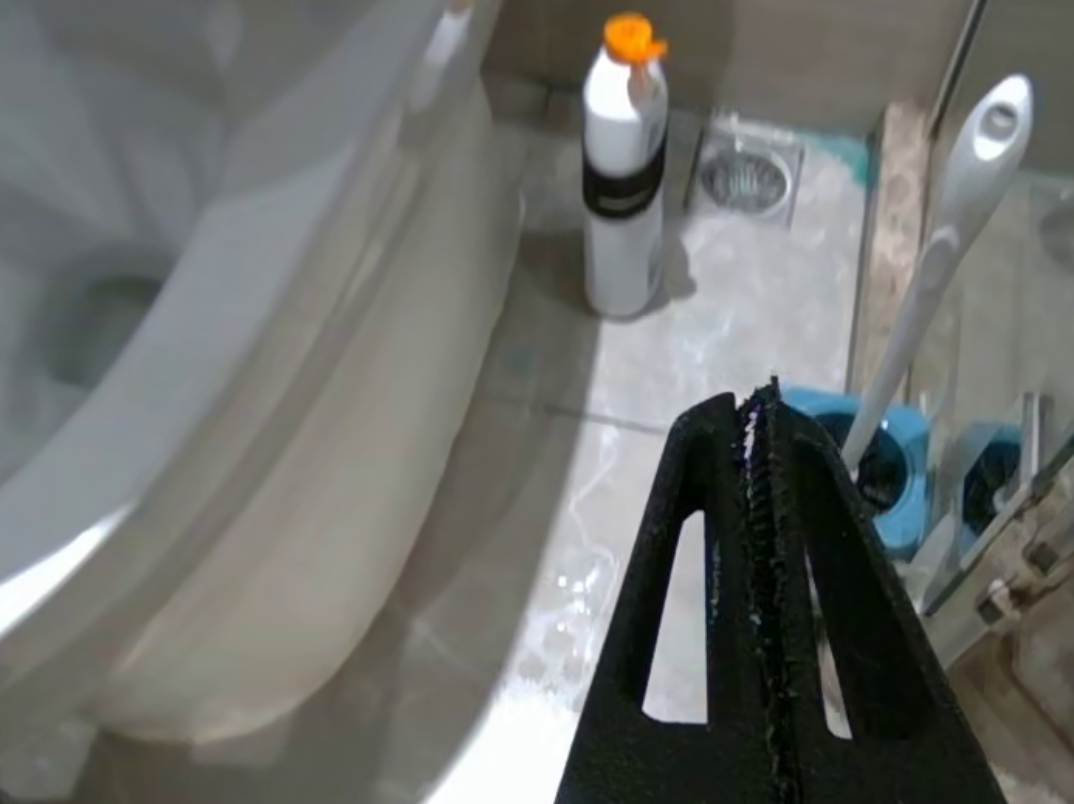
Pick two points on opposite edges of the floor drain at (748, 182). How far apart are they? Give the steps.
Real size ≈ 8.4 cm
Opposite edges: (701, 182), (789, 182)
Apparent size = 789 - 701 = 88 px
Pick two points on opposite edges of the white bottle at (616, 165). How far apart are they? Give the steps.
Real size ≈ 5.8 cm
Opposite edges: (583, 165), (664, 165)
Apparent size = 664 - 583 = 81 px
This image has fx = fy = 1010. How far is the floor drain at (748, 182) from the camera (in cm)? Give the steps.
Depth = focal length * real size / apparent size = 1010 * 8.4 / 88 = 96.4 cm
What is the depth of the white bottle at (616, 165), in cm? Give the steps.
Depth = focal length * real size / apparent size = 1010 * 5.8 / 81 = 72.3 cm
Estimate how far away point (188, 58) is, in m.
0.49
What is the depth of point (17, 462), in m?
0.54
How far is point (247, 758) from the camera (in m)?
0.70
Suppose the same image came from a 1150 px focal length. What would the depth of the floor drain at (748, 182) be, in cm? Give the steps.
Depth = focal length * real size / apparent size = 1150 * 8.4 / 88 = 109.8 cm
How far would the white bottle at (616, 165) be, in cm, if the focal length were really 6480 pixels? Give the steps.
Depth = focal length * real size / apparent size = 6480 * 5.8 / 81 = 464.0 cm
